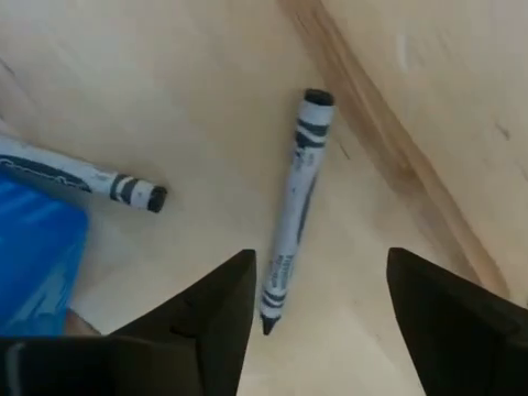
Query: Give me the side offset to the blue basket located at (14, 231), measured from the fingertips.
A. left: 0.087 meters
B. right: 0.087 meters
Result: A
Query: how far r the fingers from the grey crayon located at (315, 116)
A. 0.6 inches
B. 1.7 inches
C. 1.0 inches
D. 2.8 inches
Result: B
